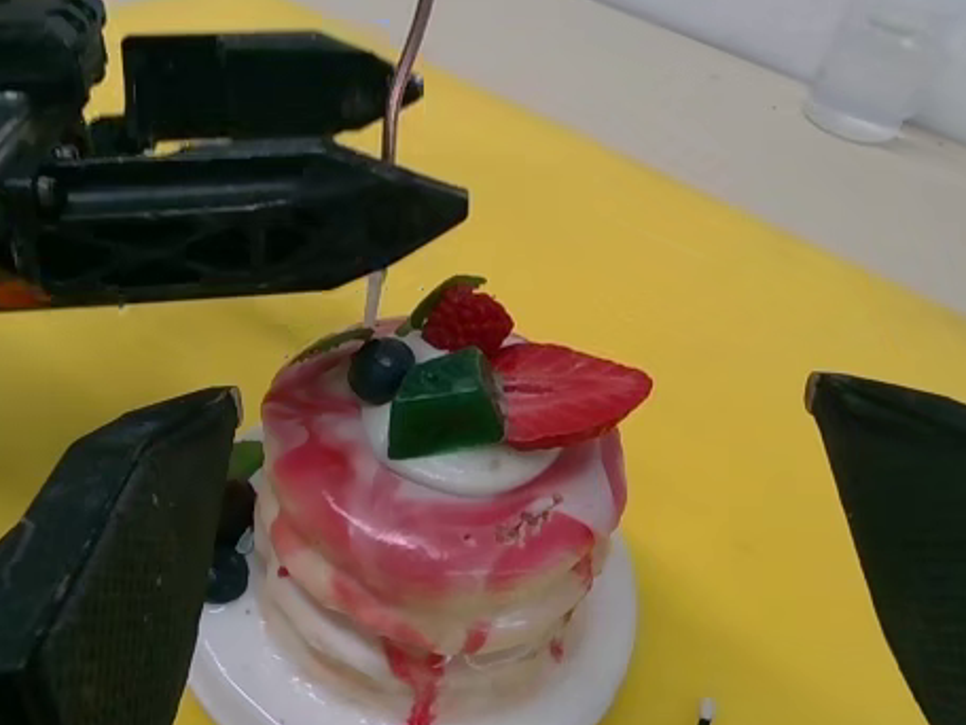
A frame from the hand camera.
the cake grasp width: 77 millimeters.
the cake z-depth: 164 millimeters.
